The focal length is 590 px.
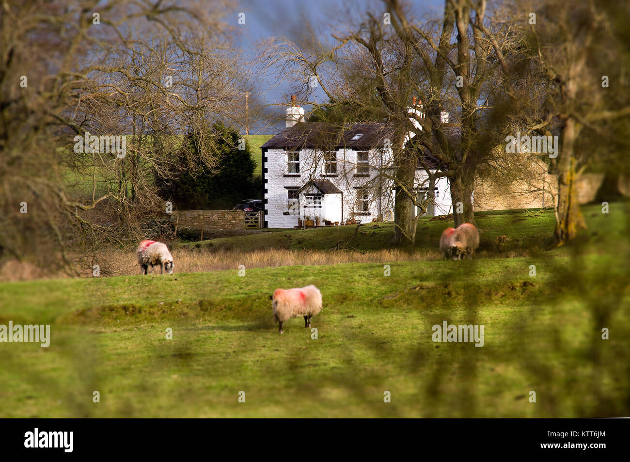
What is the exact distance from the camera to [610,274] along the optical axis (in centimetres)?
302

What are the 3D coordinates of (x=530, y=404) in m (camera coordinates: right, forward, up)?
(1.26, 3.46, -1.01)

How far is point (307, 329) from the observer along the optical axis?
348 inches

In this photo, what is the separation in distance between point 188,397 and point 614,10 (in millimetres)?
3782

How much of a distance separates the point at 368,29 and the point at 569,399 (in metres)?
6.88

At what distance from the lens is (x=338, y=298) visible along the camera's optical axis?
10.6 m

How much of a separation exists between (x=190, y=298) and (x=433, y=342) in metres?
6.10

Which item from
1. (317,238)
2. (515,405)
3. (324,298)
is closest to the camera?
(515,405)

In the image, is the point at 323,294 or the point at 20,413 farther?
the point at 323,294

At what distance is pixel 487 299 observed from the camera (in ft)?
29.4

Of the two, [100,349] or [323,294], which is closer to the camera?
[100,349]

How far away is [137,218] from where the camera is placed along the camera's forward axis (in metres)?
22.6

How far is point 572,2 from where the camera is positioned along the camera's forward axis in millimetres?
3047

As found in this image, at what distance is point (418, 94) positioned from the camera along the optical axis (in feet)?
59.9

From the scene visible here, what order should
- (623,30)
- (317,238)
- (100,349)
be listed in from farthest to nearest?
(317,238) → (100,349) → (623,30)

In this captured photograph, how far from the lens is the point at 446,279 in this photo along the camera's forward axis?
5.93m

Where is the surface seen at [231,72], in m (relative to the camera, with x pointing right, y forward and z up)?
(-2.38, 16.95, 4.53)

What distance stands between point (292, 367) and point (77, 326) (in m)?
2.44

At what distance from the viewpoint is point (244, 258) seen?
1927cm

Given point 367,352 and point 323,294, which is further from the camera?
point 323,294

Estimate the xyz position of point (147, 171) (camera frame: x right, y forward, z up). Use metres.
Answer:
(-6.37, 22.42, 2.24)

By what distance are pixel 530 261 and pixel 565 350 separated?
364cm

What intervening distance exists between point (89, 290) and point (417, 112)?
1851 cm
